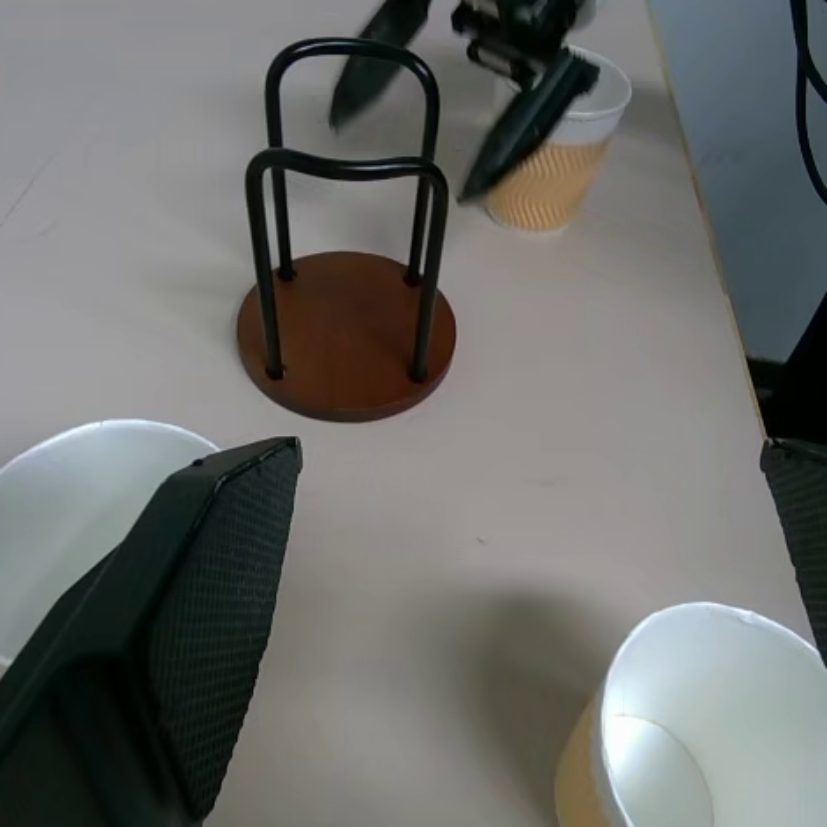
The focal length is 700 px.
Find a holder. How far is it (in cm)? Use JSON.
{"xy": [343, 308], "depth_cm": 33.9}
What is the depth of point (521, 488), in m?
0.30
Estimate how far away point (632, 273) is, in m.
0.40
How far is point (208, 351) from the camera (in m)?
0.32
